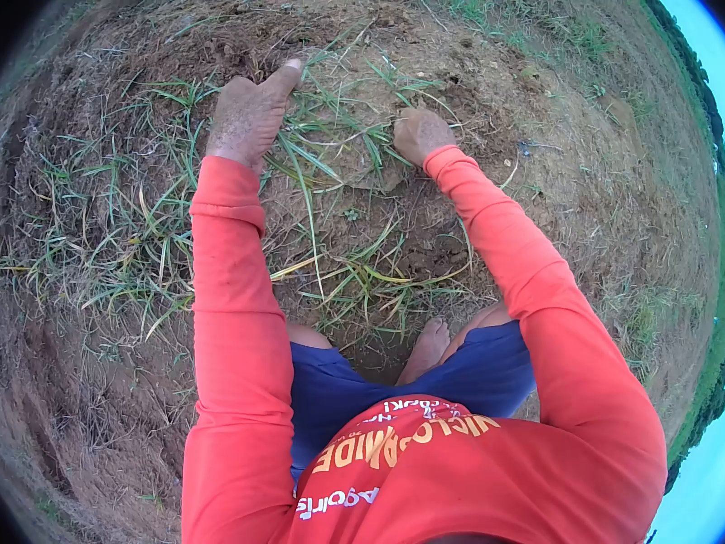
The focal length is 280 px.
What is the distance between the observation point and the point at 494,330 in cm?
40.4

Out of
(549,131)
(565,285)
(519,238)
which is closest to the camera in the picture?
(565,285)

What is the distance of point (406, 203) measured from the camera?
0.550m

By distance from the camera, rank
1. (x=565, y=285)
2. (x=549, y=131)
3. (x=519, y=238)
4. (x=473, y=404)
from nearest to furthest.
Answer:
1. (x=565, y=285)
2. (x=519, y=238)
3. (x=473, y=404)
4. (x=549, y=131)

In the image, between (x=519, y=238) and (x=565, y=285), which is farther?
(x=519, y=238)

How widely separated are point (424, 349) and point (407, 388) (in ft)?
0.764

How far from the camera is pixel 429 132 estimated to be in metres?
0.374

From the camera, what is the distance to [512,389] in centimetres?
41.3

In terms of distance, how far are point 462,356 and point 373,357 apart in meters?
0.297

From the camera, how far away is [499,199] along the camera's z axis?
33.1cm

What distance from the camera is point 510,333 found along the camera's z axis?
39.5 centimetres

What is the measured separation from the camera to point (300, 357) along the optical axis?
325 mm

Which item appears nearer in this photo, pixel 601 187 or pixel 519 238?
pixel 519 238

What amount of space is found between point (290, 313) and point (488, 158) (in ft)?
1.831

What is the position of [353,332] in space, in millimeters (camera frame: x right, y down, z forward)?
(-22, 145, 662)

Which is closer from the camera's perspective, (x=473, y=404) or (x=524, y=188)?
(x=473, y=404)

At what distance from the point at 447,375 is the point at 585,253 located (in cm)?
65.5

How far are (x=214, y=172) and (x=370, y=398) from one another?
0.374m

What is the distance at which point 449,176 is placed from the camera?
35.5 cm

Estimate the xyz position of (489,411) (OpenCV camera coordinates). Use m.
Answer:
(0.236, 0.260, 0.436)

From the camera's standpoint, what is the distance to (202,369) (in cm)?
22.3

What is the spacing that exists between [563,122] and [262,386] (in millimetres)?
900

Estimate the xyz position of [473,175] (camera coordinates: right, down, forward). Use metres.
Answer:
(0.149, -0.133, 0.342)
